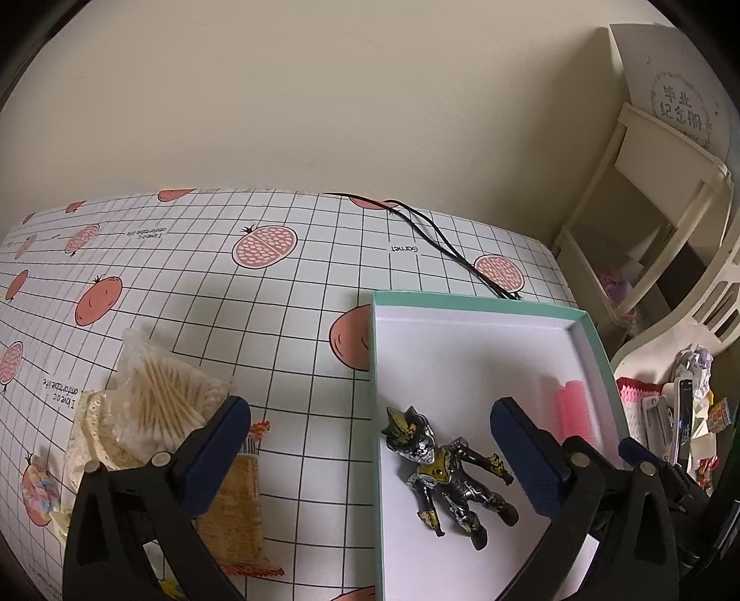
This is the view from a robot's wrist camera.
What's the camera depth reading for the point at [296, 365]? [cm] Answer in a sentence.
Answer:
The point at [296, 365] sits about 19.7 cm away.
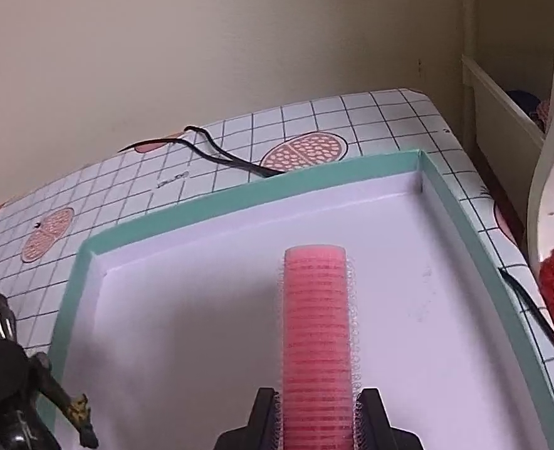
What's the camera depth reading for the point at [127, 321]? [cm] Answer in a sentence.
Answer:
The point at [127, 321] sits about 21.6 cm away.
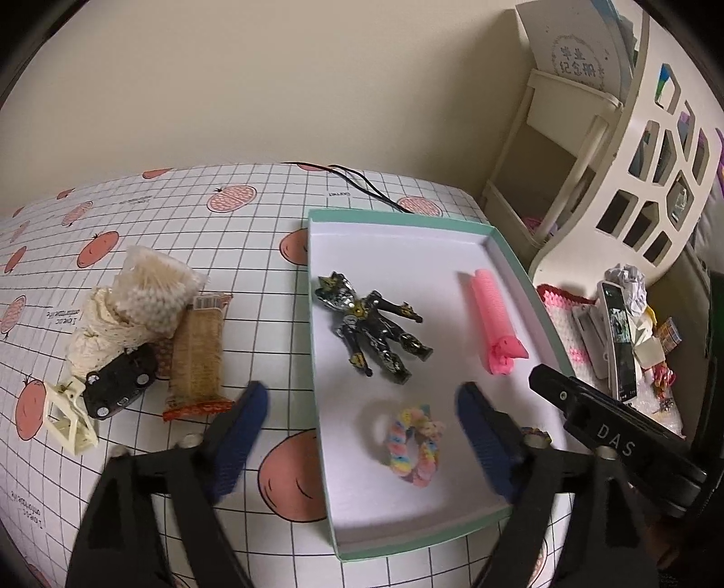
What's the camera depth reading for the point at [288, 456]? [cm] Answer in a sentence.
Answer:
The point at [288, 456] sits about 15.7 cm away.
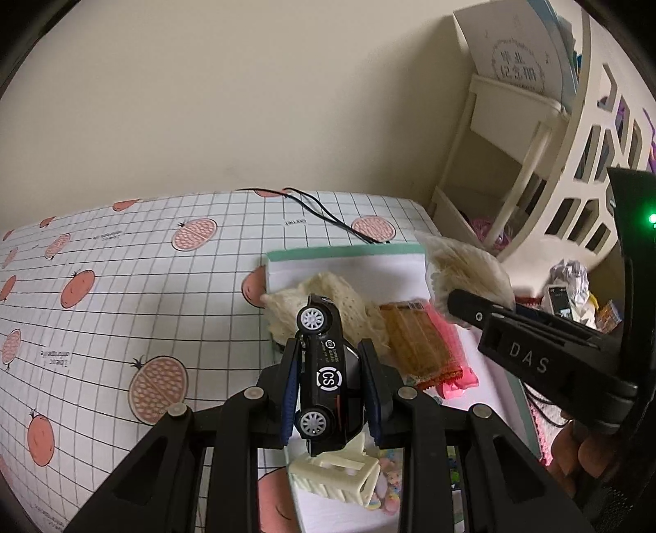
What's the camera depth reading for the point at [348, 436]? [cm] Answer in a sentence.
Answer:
The point at [348, 436] sits about 8.5 cm away.
